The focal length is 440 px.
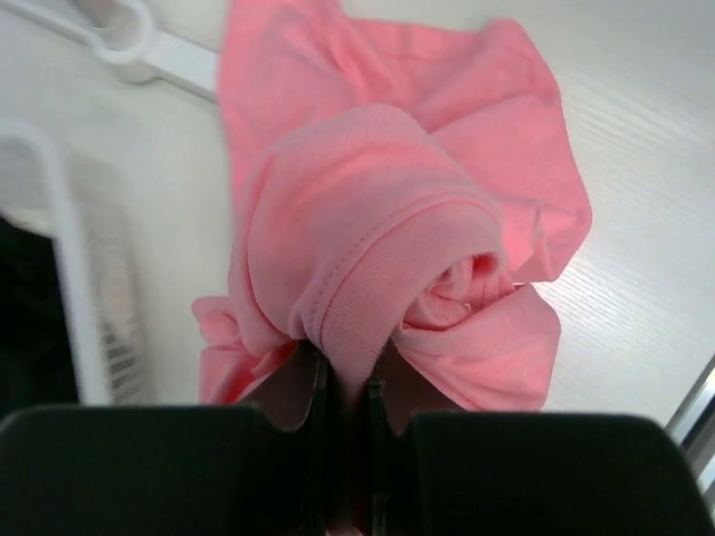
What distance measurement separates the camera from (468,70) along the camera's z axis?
29.9 cm

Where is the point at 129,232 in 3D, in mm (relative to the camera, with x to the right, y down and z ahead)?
(-195, -33, 366)

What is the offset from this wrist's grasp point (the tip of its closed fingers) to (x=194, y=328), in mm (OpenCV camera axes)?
(-133, 27, 208)

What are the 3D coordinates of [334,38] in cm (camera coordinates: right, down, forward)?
(-1.8, -17.1, 31.7)

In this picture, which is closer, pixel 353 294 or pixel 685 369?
pixel 353 294

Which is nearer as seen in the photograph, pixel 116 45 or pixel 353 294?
pixel 353 294

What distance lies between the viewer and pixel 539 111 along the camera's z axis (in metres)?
0.292

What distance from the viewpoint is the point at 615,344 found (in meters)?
0.308

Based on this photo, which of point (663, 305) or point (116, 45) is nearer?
point (663, 305)

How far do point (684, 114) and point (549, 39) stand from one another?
10.7 cm

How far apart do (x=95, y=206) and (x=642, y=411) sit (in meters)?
0.415

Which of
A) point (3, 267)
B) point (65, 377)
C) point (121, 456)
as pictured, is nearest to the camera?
point (121, 456)

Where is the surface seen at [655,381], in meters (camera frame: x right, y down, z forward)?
(0.209, 0.077, 0.304)

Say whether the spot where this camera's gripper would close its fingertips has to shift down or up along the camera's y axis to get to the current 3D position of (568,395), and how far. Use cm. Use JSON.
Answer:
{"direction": "down", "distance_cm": 7.0}

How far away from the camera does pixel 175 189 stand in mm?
360

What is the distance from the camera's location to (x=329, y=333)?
10.1 centimetres

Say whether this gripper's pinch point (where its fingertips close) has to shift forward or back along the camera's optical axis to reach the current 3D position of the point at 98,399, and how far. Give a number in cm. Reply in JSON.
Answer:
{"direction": "forward", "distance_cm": 10.9}

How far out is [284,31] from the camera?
1.063 feet

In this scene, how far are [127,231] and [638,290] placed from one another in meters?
0.401

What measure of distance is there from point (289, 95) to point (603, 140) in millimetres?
229

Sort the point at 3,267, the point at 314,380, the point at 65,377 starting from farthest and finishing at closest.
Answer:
1. the point at 3,267
2. the point at 65,377
3. the point at 314,380

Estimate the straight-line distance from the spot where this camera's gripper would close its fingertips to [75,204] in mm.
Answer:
219

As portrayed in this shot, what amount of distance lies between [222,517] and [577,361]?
32.5 centimetres

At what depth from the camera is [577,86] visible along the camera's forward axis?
1.018 ft

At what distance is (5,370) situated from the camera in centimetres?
25.4

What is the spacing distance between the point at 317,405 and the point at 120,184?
366mm

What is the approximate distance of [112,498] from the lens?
30 millimetres
